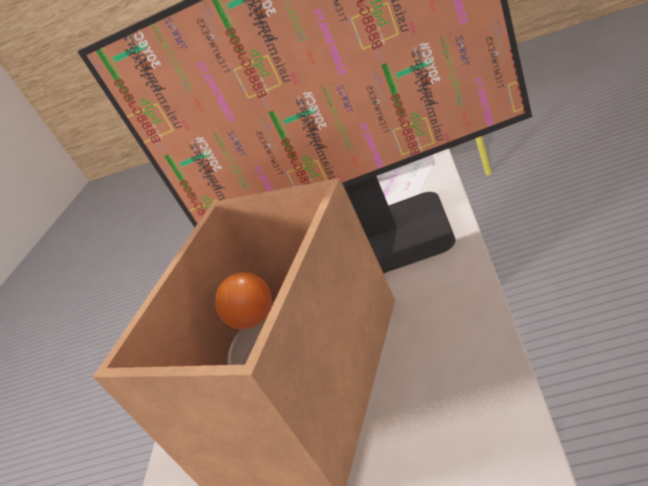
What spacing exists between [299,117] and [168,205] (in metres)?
3.06

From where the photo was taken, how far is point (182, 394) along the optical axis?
0.56 metres

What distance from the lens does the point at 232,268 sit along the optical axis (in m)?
0.81

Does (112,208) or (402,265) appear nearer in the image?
(402,265)

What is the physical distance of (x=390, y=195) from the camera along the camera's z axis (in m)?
1.05

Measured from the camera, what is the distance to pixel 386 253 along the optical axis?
909mm

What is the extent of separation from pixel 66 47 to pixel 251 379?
13.701 ft

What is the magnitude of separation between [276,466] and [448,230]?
0.45m

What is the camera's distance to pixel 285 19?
0.74 m

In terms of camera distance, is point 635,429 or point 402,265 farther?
point 635,429

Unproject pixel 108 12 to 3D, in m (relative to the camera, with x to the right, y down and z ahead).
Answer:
(-1.423, -1.525, 3.793)

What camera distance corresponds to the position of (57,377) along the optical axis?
2.70 m

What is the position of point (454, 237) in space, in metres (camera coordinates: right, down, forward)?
(0.198, -0.008, 0.874)

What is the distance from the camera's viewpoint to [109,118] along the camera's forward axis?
14.181 feet

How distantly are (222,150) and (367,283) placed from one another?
0.30m

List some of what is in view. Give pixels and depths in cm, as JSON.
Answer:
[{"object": "monitor", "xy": [314, 100], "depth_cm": 80.5}]

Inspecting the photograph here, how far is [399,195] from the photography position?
40.95 inches

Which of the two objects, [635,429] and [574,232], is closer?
[635,429]
